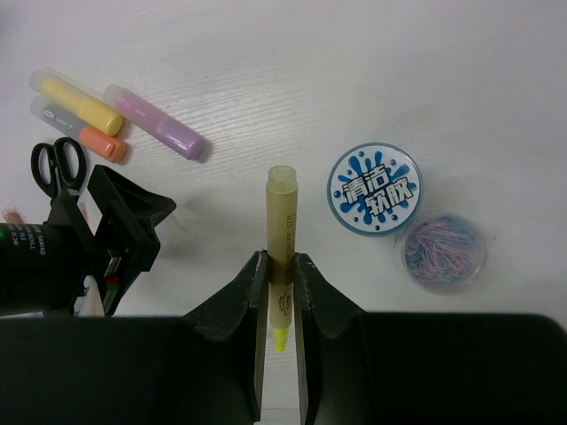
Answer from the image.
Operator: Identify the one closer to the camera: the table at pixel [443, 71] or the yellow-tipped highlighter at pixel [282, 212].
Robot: the yellow-tipped highlighter
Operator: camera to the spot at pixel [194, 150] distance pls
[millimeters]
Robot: roughly 319 millimetres
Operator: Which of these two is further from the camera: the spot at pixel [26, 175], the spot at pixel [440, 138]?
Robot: the spot at pixel [26, 175]
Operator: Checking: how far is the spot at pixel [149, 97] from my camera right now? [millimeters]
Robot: roughly 343 millimetres
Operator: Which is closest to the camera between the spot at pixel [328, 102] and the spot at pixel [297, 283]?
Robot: the spot at pixel [297, 283]
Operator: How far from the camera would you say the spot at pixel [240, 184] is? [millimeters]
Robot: roughly 326 millimetres
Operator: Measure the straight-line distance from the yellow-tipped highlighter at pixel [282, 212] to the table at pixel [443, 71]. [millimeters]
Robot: roughly 236 millimetres
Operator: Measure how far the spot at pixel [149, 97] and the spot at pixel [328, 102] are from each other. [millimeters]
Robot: roughly 177 millimetres
